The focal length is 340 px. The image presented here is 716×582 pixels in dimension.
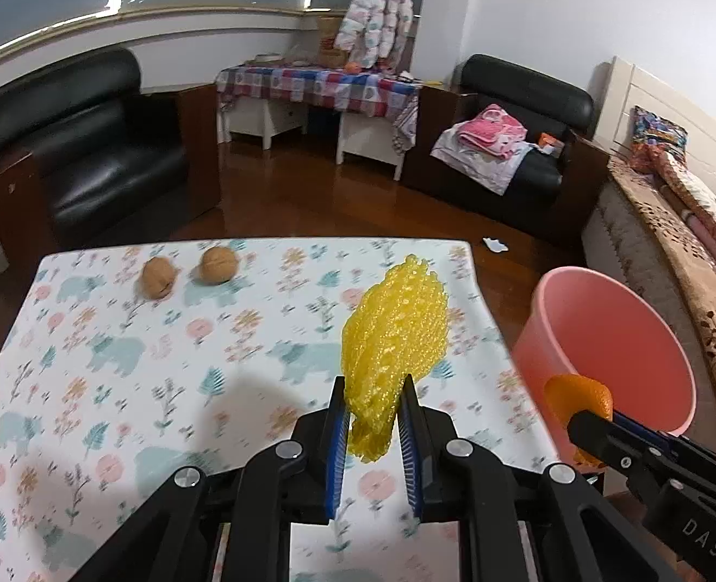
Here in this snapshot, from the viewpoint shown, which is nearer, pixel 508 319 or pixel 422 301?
pixel 422 301

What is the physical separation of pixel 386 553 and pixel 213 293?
24.3 centimetres

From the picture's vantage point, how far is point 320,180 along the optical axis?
1606 millimetres

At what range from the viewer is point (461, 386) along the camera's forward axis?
23.8 centimetres

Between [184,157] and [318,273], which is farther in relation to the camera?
[184,157]

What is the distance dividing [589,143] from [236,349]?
58.07 inches

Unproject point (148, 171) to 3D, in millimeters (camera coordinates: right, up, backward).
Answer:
(-689, 393, -890)

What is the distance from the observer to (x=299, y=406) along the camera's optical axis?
8.45 inches

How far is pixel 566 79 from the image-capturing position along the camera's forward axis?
1.393 m

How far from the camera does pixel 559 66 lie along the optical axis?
4.498ft

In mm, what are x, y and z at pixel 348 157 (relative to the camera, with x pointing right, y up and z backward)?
(-62, 761, -1808)

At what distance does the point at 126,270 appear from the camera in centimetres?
28.4

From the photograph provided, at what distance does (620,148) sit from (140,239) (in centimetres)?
233.3

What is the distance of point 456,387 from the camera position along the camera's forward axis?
9.37 inches

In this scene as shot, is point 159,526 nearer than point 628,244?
Yes

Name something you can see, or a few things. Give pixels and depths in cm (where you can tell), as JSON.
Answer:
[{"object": "yellow foam fruit net", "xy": [394, 336]}, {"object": "floral tablecloth", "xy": [106, 369], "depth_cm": 20.6}, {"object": "pink plastic bin", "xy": [645, 336], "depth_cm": 28.9}]

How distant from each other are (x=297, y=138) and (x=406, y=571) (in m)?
2.307

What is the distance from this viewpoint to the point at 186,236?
45.09 inches
